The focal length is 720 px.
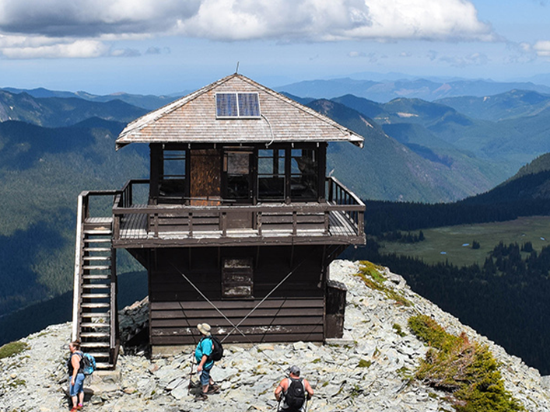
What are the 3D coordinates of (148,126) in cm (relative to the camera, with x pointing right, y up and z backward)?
(-522, 330, -2971)

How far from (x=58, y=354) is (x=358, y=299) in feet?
52.5

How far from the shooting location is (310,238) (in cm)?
2926

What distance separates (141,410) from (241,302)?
7177mm

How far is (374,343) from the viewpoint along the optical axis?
1240 inches

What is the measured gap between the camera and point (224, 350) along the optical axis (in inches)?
1201

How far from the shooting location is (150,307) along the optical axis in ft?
101

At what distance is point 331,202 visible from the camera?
33347 mm

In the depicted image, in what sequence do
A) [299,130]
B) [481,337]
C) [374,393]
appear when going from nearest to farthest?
[374,393], [299,130], [481,337]

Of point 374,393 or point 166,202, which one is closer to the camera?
point 374,393

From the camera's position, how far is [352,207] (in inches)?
1149

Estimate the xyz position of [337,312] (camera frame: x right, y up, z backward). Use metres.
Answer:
(2.72, -4.68, -31.54)

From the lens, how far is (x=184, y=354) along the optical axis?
1207 inches

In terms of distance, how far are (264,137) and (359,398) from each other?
434 inches

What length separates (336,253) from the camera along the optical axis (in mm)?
30883

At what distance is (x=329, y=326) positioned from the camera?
31.7 metres

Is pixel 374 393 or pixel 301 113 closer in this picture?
pixel 374 393

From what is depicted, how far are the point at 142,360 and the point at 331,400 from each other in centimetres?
931

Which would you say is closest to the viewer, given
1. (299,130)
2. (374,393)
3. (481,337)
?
(374,393)

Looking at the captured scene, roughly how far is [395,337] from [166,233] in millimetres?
11398

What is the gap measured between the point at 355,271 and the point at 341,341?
15.9 m

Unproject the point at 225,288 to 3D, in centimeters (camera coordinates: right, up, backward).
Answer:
(-211, -356, -3089)
